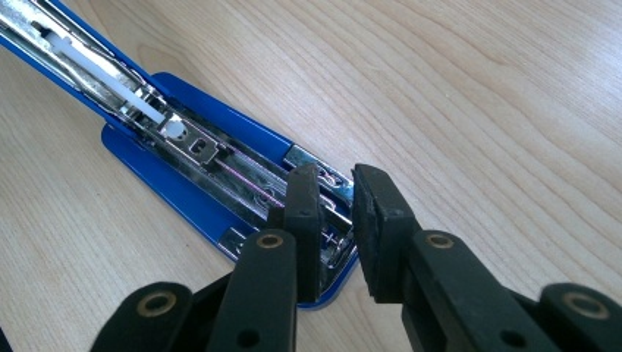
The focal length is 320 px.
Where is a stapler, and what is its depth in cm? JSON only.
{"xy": [213, 160], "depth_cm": 14.3}
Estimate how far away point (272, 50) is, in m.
0.173
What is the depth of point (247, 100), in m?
0.164
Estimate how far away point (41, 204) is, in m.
0.155
